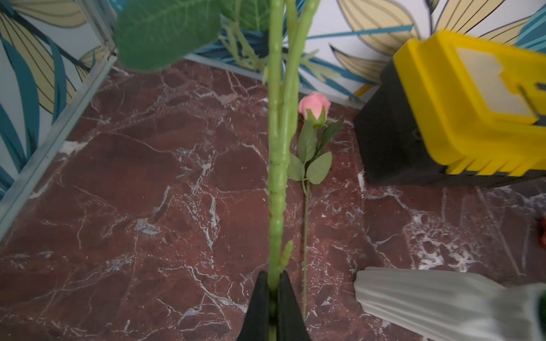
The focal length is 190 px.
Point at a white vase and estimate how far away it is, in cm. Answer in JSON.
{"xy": [450, 306], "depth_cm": 15.6}
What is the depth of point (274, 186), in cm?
6.4
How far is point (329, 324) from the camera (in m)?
0.258
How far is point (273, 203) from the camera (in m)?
0.065
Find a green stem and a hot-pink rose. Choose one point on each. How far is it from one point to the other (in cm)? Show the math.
Green stem: at (306, 186), depth: about 32.5 cm
Hot-pink rose: at (313, 102), depth: about 34.0 cm
Gap in the image plane: about 14.0 cm
Depth gap = 34.0 - 32.5 = 1.5 cm
Straight-line distance = sqrt(gap in the image plane^2 + depth gap^2) = sqrt(14.0^2 + 1.5^2) = 14.1 cm
